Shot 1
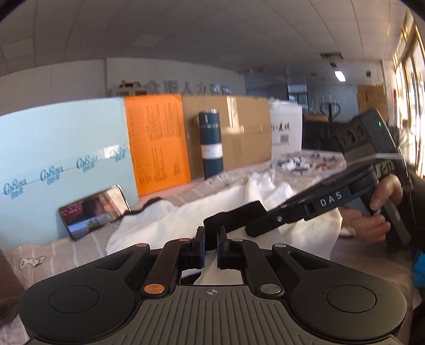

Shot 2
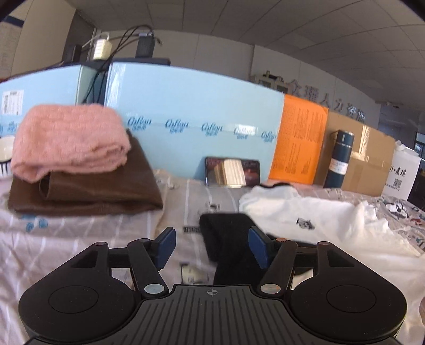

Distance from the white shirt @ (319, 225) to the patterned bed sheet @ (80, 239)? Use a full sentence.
The actual distance between the patterned bed sheet @ (80, 239) and the white shirt @ (319, 225) is close to 39.7 cm.
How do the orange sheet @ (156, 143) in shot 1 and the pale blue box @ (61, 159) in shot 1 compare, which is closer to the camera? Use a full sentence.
Between the orange sheet @ (156, 143) in shot 1 and the pale blue box @ (61, 159) in shot 1, the one closer to the camera is the pale blue box.
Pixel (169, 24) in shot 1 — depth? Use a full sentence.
Pixel (169, 24) in shot 1 appears at a camera distance of 232.3 cm.
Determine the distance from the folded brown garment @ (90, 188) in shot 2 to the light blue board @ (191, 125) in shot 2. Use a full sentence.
Between the folded brown garment @ (90, 188) in shot 2 and the light blue board @ (191, 125) in shot 2, the distance is 28.3 cm.
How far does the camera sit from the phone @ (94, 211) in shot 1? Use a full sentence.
The depth of the phone @ (94, 211) in shot 1 is 36.6 cm.
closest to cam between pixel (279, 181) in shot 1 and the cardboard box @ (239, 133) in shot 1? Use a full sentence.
Between the cardboard box @ (239, 133) in shot 1 and pixel (279, 181) in shot 1, the nearer to the camera turns out to be pixel (279, 181) in shot 1.
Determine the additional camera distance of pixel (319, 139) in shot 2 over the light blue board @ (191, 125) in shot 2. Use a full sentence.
From the viewpoint, pixel (319, 139) in shot 2 is farther than the light blue board @ (191, 125) in shot 2 by approximately 15.6 cm.
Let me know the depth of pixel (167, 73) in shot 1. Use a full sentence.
Pixel (167, 73) in shot 1 has a depth from the camera of 409.2 cm.
